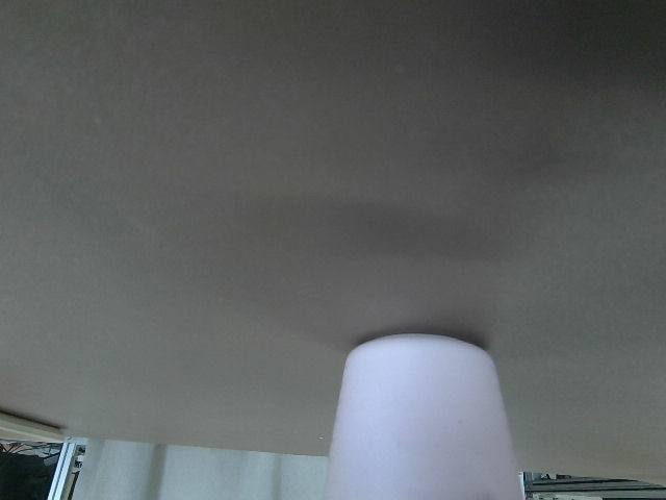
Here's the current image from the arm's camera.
What's the range from the camera to the spot at pixel [598, 230] in cm? Round it.
=> Roughly 10 centimetres
In three-dimensional space, how far apart are the spot at pixel [208, 163] and the spot at pixel [498, 76] in cm? Round it.
=> Roughly 5 centimetres
The spot at pixel [551, 39] is how far from the camera in cm? Round it.
=> Roughly 6 centimetres
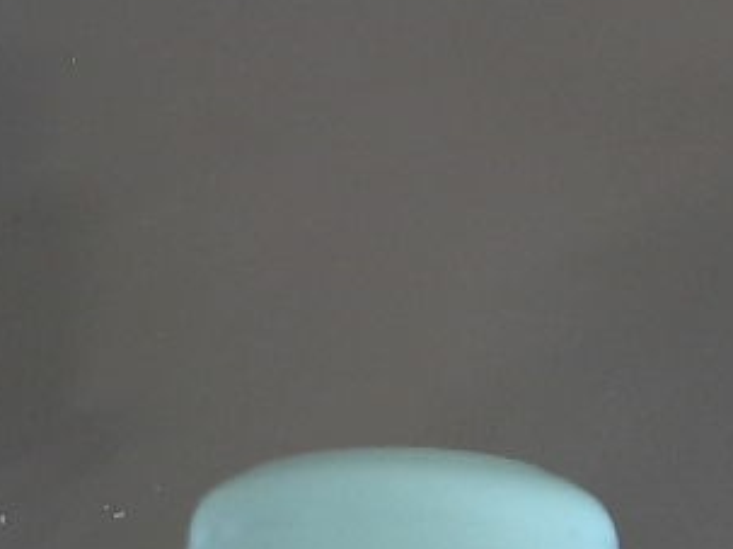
What's the range from the camera to the spot at pixel [397, 1] in cm? Round it.
=> Roughly 47 centimetres
In three-dimensional space, how far apart are the spot at pixel [705, 64] and the spot at pixel [216, 286] in cm? Round it.
=> Roughly 22 centimetres
The spot at pixel [705, 64] is how far from the camera in cm? Round it.
=> Roughly 46 centimetres
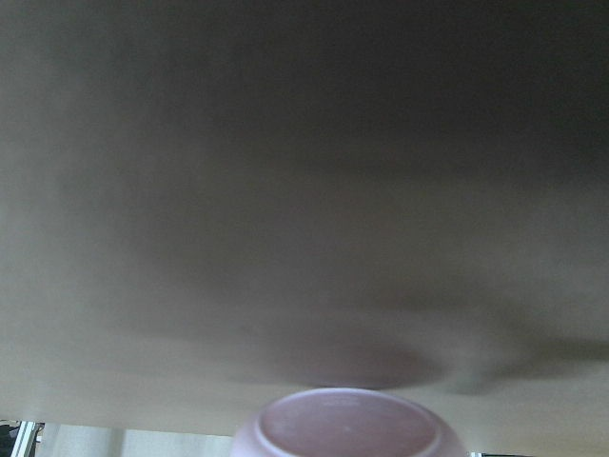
What's the range from the camera to the spot at pixel [107, 83] in cm? Round it.
=> Roughly 4 centimetres
In three-dimensional space, how far apart are the spot at pixel [206, 88] and the spot at pixel [500, 279] in cm? Round it.
=> Roughly 6 centimetres
The spot at pixel [206, 88] is how far from the camera in cm? Round it.
=> Roughly 4 centimetres
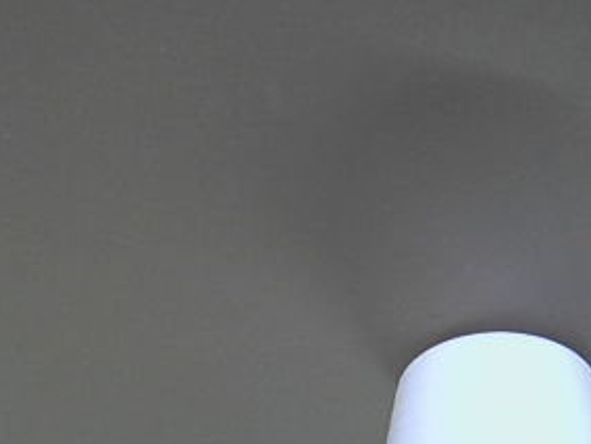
What's the range from the camera to the spot at pixel [367, 370] in cm? Round it.
=> Roughly 29 centimetres
In three-dimensional space, how far apart are the spot at pixel [564, 11] and the spot at pixel [105, 255] in cm? Round it.
=> Roughly 13 centimetres
The spot at pixel [454, 415] is how far from the camera in cm? Round it.
=> Roughly 25 centimetres
